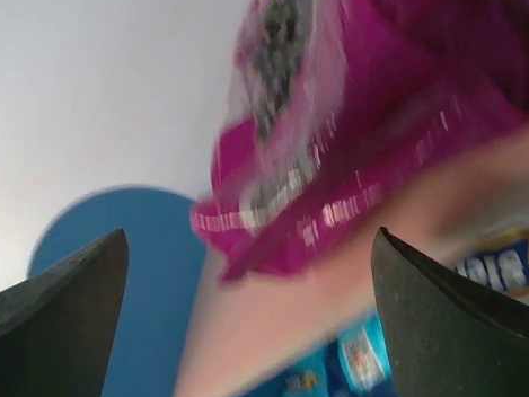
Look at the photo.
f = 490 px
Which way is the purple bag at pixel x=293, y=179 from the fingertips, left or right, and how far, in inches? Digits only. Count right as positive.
0.5
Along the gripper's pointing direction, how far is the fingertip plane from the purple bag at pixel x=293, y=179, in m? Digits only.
0.011
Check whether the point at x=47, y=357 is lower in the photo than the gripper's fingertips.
yes
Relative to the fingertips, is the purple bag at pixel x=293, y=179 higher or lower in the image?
higher
